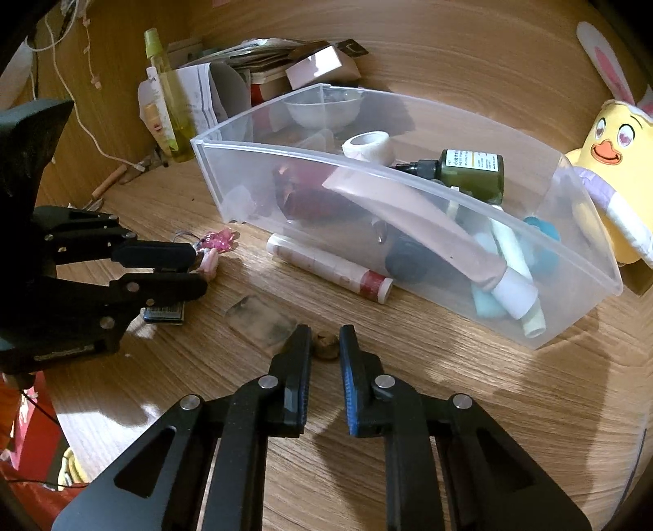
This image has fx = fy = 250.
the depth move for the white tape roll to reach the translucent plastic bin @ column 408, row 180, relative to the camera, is closer
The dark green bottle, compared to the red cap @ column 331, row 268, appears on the right side in the image.
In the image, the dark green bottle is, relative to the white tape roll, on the right.
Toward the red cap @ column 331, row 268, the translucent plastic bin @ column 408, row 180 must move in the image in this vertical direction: down.
